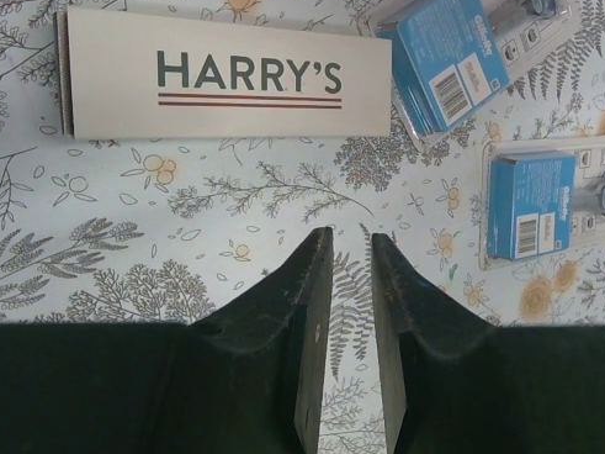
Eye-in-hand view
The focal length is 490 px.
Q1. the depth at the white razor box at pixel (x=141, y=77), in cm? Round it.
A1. Approximately 22 cm.

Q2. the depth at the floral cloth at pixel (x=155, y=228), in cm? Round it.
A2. Approximately 26 cm.

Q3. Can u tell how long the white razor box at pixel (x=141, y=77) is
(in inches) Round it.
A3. It comes to about 7 in.

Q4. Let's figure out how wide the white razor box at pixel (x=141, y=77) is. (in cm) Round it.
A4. Somewhere near 5 cm.

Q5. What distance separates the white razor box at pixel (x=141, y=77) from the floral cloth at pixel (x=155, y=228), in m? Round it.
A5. Approximately 0.09 m.

